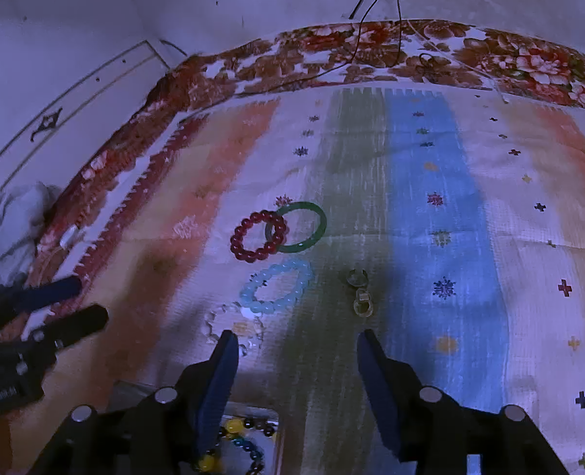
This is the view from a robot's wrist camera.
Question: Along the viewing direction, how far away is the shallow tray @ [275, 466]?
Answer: About 13.6 centimeters from the camera.

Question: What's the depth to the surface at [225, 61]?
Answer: 86.7 centimeters, roughly.

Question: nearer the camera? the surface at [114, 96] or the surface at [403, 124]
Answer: The surface at [403, 124], I think.

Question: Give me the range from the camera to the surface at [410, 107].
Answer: Around 48.4 centimeters.

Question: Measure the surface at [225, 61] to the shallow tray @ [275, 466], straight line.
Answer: I get 105.7 centimeters.

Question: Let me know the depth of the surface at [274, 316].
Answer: 27.7 centimeters from the camera.

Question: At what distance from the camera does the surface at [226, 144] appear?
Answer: 53.5 centimeters, roughly.

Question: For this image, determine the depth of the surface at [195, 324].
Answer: Roughly 28.9 centimeters.

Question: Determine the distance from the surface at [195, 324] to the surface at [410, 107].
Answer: I get 49.8 centimeters.

